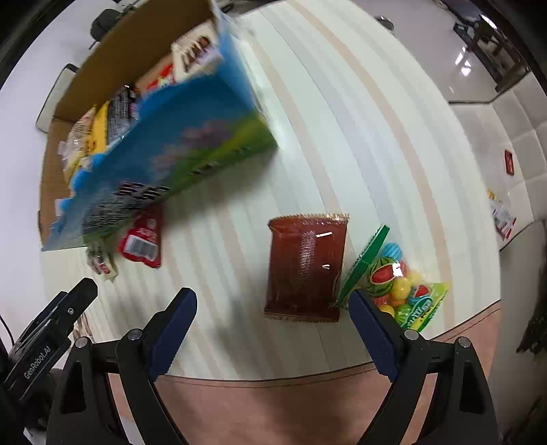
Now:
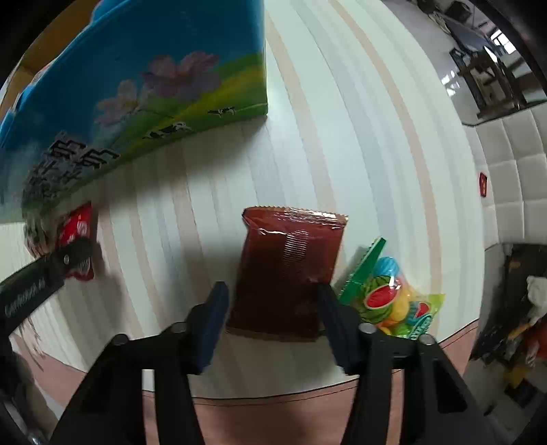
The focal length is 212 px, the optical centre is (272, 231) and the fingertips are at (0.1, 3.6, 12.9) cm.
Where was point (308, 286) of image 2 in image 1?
[322, 273]
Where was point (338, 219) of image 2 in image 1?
[341, 218]
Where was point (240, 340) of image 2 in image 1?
[276, 322]
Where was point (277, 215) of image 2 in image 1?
[292, 221]
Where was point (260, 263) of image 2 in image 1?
[280, 259]
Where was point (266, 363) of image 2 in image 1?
[296, 343]
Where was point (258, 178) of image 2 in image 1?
[277, 194]
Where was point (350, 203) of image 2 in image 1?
[350, 203]
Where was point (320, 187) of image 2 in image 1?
[325, 195]
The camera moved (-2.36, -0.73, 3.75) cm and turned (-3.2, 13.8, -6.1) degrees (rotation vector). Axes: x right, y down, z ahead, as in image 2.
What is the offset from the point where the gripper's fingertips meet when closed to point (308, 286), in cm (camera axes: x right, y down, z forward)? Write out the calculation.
Same point in image 1: (322, 273)
Lens distortion: small
With the camera's turn undone = (322, 273) rotated by (3.2, -13.8, 6.1) degrees = (266, 262)
Parallax in x = 266 - 308 = -42 px
Pixels from centre = 266 - 272 = -6 px
Depth = (focal length * move right - pixels from centre * move ahead) / parallax = (212 * (-2.36) - (-6) * 3.75) / (-42) = (-500.32 - (-22.5)) / (-42) = -477.82 / (-42) = 11.4 cm
Right of the camera ~ 2.0 cm
Down from the camera ~ 3.1 cm
From the fingertips = (right, down, depth) - fingertips = (2.0, 3.1, 11.4) - (0.1, 3.6, 12.9) = (1.9, -0.5, -1.5) cm
Would the fingertips close on that exact spot? yes
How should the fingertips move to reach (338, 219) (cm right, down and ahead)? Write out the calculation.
Same point in image 1: (341, 218)
Lens distortion: small
With the camera's turn undone = (341, 218) rotated by (3.2, -13.8, 6.1) degrees = (289, 211)
Parallax in x = 289 - 338 = -49 px
Pixels from centre = 289 - 272 = 17 px
Depth = (focal length * move right - pixels from centre * move ahead) / parallax = (212 * (-2.36) - 17 * 3.75) / (-49) = (-500.32 - 63.75) / (-49) = -564.07 / (-49) = 11.5 cm
Right of the camera = (x - centre x) * depth / focal length = (338 - 272) * 11.5 / 212 = 3.6 cm
Down from the camera = (y - centre y) * depth / focal length = (219 - 231) * 11.5 / 212 = -0.7 cm
From the fingertips = (right, down, depth) - fingertips = (3.6, -0.7, 11.5) - (0.1, 3.6, 12.9) = (3.5, -4.3, -1.4) cm
Would the fingertips close on that exact spot? no
